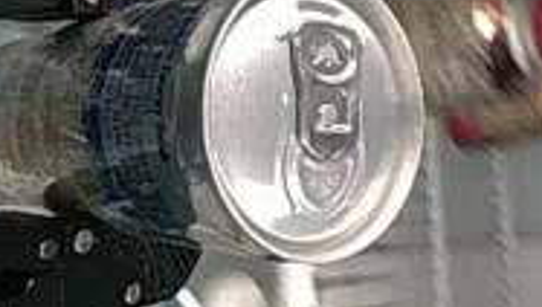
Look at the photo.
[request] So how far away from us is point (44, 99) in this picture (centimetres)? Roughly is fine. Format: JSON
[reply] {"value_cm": 14}
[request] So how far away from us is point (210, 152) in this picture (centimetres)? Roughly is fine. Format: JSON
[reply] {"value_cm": 10}
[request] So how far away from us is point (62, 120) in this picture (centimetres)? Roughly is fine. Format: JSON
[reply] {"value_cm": 13}
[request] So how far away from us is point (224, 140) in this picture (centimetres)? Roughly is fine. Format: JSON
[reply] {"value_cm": 11}
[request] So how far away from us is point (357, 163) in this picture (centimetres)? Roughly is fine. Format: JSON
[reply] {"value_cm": 12}
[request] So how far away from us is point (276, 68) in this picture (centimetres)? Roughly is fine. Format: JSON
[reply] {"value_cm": 11}
